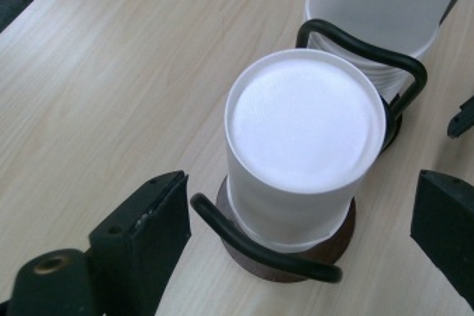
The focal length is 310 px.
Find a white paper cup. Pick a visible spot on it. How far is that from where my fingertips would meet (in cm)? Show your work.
Where the fingertips would meet: pixel (297, 188), depth ≈ 11.4 cm
White paper cup: pixel (305, 117), depth ≈ 11.4 cm
Forward = object depth − fingertip depth = 11.4 − 11.4 = 0.0 cm
Right of the fingertips ≈ 0.3 cm
Down from the fingertips ≈ -2.7 cm
Distance = √(forward² + right² + down²) = √(0.0² + 0.3² + (-2.7)²) = 2.7 cm
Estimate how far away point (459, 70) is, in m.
0.29
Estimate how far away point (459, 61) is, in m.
0.29
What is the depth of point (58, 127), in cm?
26.5
